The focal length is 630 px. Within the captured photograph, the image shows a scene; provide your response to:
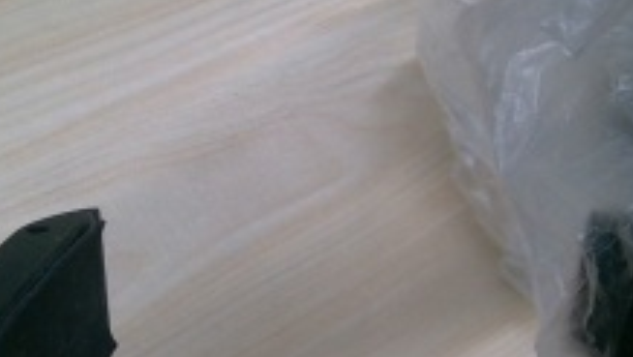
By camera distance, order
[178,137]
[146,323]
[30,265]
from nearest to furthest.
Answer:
1. [30,265]
2. [146,323]
3. [178,137]

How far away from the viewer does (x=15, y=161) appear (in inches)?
8.00

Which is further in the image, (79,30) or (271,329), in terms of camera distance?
(79,30)

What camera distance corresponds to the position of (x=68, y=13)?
22.6cm

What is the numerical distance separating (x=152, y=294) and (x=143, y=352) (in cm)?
1.8

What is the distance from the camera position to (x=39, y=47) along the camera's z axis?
21.9 cm

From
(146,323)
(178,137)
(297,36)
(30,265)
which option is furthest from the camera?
(297,36)

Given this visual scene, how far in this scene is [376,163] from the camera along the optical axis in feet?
0.729

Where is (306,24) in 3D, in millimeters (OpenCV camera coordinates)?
(-4, -56, 239)

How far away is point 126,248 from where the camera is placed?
198mm

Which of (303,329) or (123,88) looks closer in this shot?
(303,329)

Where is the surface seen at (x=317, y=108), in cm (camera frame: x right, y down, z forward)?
(0.0, -2.4, 22.7)

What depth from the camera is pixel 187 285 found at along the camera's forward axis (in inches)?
7.74

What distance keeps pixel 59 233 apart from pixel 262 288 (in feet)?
0.377

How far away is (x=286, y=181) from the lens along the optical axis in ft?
0.704

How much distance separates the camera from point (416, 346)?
201 millimetres

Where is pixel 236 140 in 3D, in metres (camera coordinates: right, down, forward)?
(-0.027, -0.012, 0.217)

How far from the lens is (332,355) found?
19.6 centimetres

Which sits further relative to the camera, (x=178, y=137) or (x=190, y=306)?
(x=178, y=137)

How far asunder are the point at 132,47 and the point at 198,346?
10.7cm

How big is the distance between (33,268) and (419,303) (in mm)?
148
